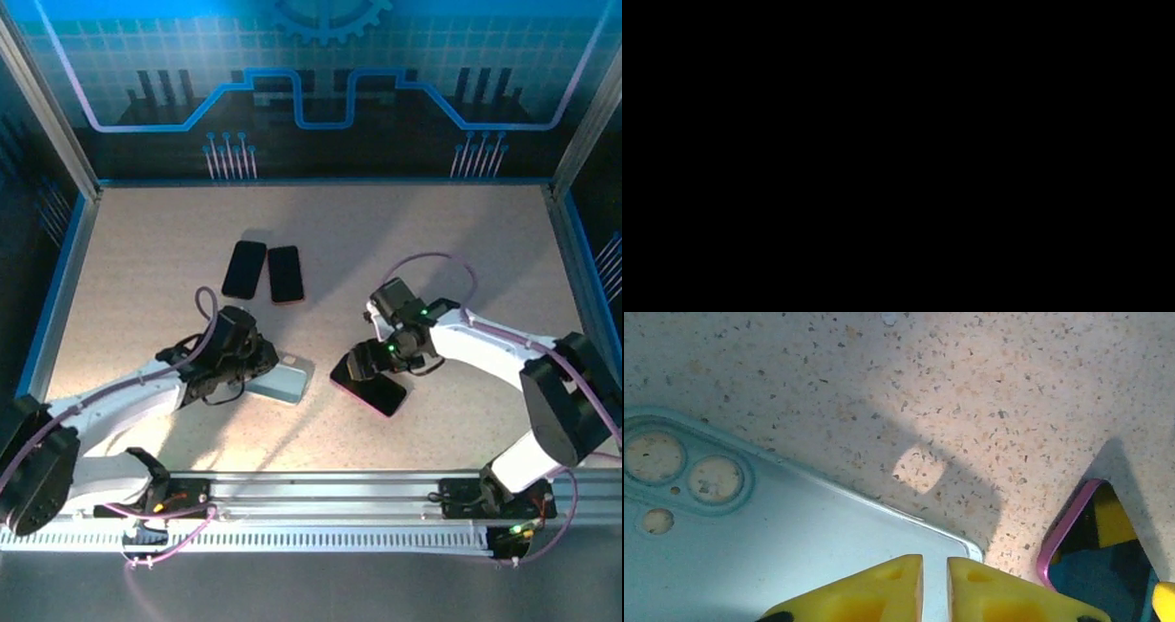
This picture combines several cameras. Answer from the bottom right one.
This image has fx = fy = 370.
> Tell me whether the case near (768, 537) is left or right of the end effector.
left
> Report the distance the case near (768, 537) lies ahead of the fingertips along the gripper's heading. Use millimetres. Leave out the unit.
30
